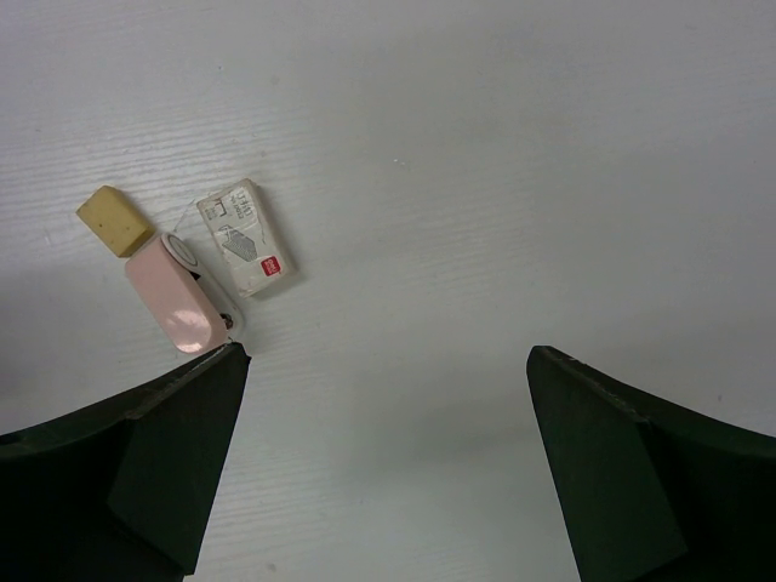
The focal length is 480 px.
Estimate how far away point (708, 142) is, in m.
0.261
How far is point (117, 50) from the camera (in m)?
0.253
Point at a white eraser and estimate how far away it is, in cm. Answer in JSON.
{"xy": [233, 212], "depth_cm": 24.3}
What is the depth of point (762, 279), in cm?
26.4
